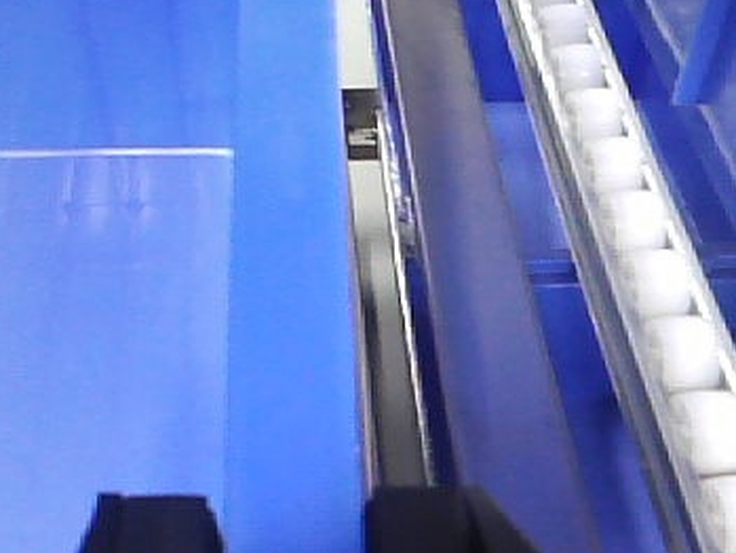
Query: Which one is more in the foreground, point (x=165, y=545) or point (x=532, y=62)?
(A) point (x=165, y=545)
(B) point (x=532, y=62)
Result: A
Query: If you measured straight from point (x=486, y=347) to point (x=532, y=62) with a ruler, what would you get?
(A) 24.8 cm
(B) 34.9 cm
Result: A
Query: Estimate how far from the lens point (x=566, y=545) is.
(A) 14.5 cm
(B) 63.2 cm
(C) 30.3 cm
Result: C
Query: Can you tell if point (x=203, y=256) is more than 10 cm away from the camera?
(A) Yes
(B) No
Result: A
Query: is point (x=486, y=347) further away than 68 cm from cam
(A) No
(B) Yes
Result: A
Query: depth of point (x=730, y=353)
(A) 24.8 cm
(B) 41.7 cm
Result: B
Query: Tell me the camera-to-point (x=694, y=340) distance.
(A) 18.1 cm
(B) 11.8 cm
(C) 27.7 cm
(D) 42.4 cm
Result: D
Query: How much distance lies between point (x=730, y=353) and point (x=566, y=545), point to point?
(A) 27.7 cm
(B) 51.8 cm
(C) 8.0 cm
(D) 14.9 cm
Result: D
